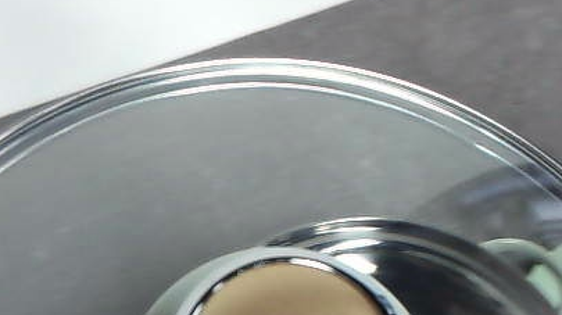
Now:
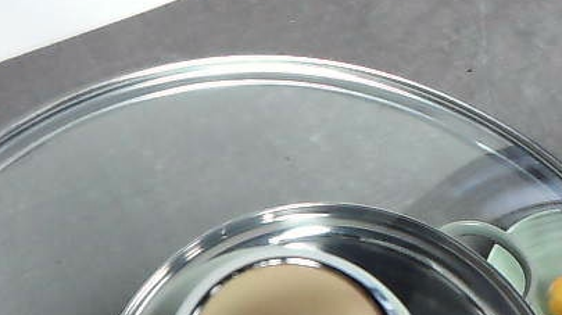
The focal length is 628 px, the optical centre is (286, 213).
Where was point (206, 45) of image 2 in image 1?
hidden
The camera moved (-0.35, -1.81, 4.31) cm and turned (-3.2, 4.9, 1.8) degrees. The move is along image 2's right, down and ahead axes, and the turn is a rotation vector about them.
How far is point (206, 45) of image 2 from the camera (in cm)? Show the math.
In image 1: hidden, so can't triangulate
Depth ≈ 72.7 cm
